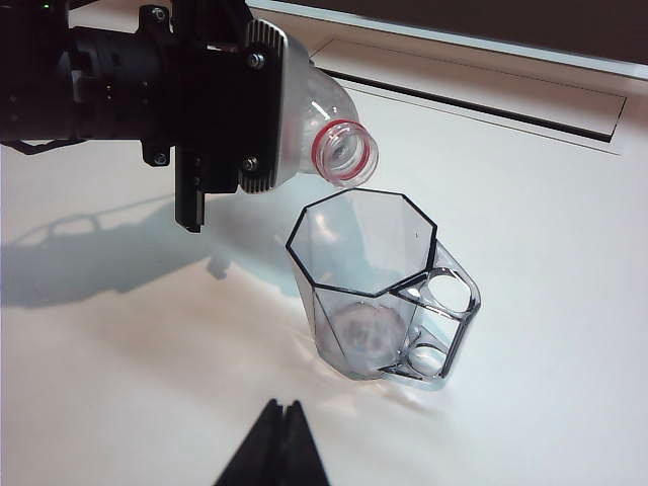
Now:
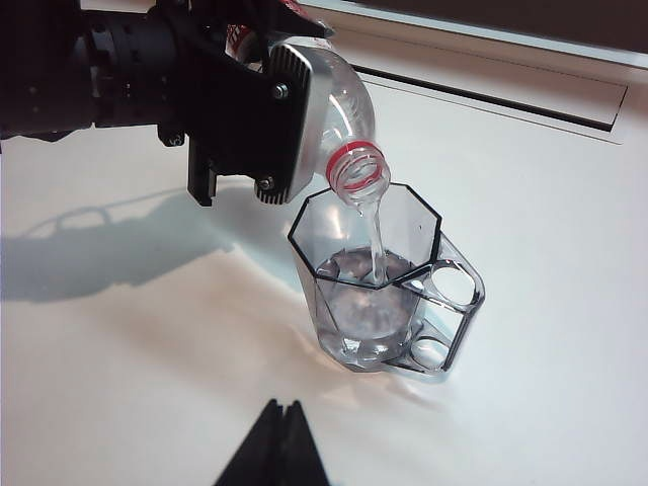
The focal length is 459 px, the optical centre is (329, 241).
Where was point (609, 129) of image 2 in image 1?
[608, 139]
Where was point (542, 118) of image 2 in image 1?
[539, 129]
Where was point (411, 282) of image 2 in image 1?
[408, 290]
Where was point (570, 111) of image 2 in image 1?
[568, 122]
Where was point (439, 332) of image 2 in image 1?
[437, 339]
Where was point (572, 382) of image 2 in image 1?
[571, 390]
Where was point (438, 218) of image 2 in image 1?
[434, 226]
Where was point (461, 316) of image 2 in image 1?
[457, 323]
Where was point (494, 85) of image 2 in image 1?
[492, 95]
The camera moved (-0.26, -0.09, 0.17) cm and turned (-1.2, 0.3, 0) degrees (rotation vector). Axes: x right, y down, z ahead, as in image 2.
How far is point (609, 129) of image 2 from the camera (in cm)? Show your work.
Match in image 1: (608, 139)
Lens distortion: small
With the camera's turn undone = (608, 139) rotated by (1.2, -0.3, 0) degrees = (606, 129)
Shift in x = 606 − 609 = -3 px, too small to triangulate
Depth ≈ 45.3 cm
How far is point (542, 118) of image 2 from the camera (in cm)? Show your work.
Match in image 1: (539, 129)
Lens distortion: small
With the camera's turn undone = (539, 129) rotated by (1.2, -0.3, 0) degrees = (537, 119)
Shift in x = 537 − 542 = -5 px, too small to triangulate
Depth ≈ 47.2 cm
